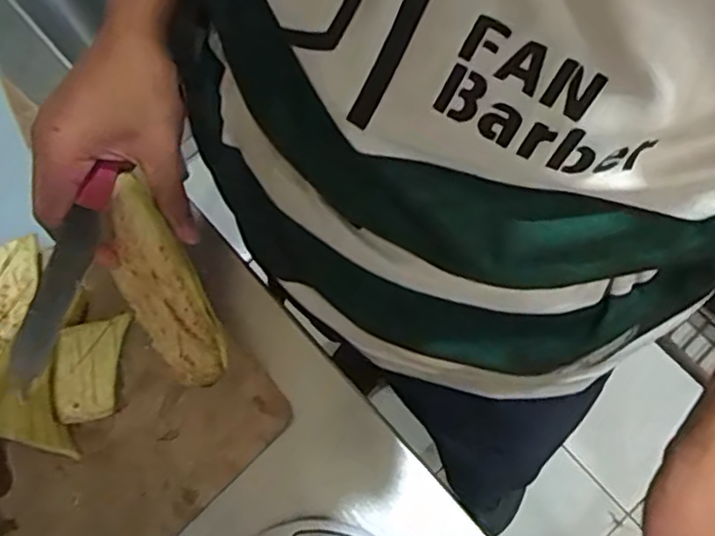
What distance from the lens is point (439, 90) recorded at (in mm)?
223

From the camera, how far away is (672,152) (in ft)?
0.754

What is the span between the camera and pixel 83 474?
0.444 m

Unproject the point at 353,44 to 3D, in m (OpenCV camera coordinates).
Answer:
(-0.001, -0.080, 0.225)

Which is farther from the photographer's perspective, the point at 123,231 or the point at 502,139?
the point at 123,231

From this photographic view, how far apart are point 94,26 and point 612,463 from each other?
4.195 ft

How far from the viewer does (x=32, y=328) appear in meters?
0.360

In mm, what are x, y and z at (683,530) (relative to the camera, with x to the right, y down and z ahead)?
(166, 134, 321)

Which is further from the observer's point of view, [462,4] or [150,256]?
[150,256]

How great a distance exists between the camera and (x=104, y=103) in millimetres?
377

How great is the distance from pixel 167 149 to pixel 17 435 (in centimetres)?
21.5

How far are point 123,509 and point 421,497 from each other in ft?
0.680

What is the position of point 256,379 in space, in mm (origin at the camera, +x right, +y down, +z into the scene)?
(-73, 80, 451)

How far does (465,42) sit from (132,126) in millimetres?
250

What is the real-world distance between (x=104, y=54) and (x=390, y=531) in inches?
13.85

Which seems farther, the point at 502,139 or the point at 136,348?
the point at 136,348

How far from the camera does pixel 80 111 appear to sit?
14.80 inches

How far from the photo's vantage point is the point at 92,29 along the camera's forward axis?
3.734ft

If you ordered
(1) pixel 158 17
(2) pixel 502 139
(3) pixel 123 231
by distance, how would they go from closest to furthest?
(2) pixel 502 139 → (1) pixel 158 17 → (3) pixel 123 231

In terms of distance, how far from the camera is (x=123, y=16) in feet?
1.218

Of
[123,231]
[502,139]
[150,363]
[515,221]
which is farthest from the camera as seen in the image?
[150,363]

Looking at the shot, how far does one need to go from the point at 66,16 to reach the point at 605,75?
3.596 ft

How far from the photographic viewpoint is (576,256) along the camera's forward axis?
0.914 ft
